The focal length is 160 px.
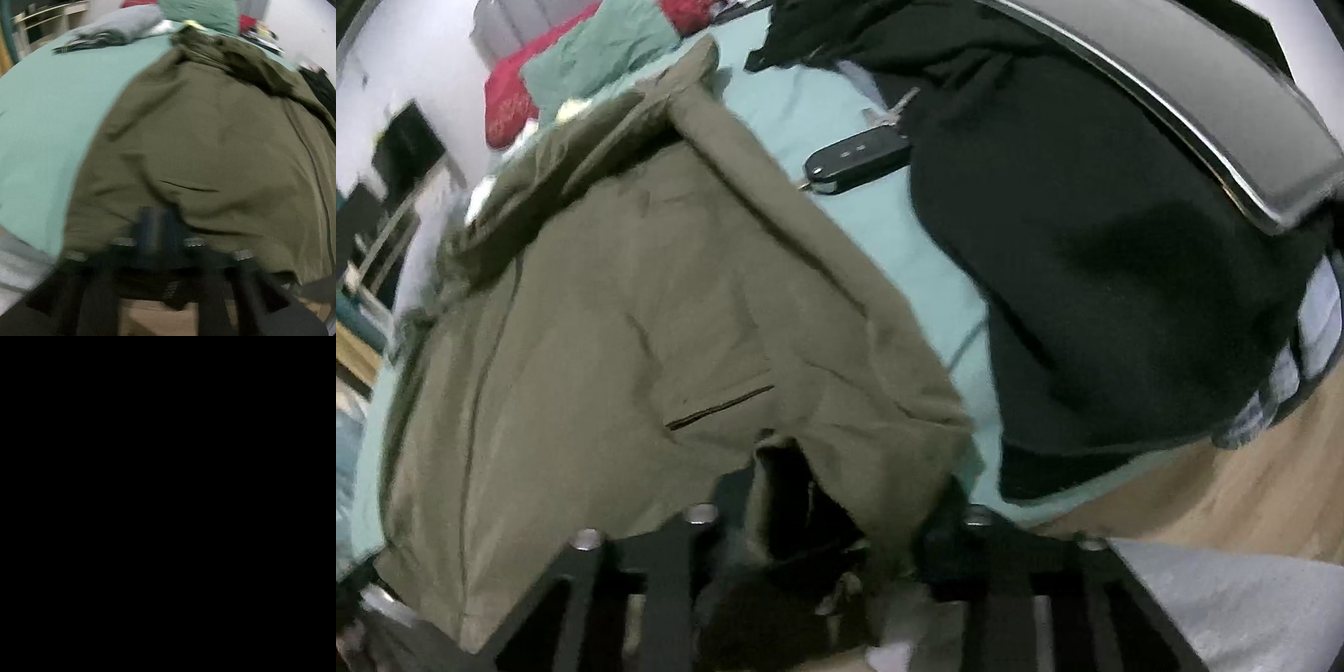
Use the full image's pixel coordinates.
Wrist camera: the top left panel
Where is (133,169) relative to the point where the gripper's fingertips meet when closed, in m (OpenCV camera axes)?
(-0.022, -0.034, 0.012)

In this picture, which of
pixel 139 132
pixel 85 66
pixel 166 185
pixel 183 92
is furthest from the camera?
pixel 85 66

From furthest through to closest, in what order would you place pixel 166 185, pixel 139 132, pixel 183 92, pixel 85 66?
pixel 85 66
pixel 183 92
pixel 139 132
pixel 166 185

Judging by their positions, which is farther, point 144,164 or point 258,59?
point 258,59

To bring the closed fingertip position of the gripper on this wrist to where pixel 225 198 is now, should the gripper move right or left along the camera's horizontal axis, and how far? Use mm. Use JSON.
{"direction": "right", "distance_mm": 61}

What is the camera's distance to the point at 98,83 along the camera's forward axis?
21.1 centimetres

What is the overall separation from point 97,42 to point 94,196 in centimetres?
43.2

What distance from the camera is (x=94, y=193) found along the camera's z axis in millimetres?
126

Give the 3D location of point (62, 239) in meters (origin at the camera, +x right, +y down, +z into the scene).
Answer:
(-0.087, 0.061, 0.102)

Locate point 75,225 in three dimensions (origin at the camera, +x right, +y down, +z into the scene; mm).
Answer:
(-77, 49, 111)

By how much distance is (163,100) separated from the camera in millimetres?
189

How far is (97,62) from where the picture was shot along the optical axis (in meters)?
0.254

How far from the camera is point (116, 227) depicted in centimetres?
11.6

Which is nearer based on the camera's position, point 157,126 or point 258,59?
point 157,126

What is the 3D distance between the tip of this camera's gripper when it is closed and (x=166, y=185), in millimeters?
22

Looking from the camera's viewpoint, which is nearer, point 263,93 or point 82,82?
point 82,82

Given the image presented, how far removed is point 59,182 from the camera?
12.6 centimetres

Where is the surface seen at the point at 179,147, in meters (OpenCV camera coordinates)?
(0.011, -0.020, 0.158)

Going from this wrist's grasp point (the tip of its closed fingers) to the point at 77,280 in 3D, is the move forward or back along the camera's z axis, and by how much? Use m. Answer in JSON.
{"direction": "back", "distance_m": 0.082}

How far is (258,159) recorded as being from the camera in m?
0.162

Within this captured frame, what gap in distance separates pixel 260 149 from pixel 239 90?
136 millimetres

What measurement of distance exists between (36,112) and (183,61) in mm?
282

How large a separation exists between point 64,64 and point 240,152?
396 millimetres

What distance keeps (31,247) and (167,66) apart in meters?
0.295

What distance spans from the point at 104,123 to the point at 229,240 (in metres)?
0.168

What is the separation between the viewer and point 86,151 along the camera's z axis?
14.3 cm

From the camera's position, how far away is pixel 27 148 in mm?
137
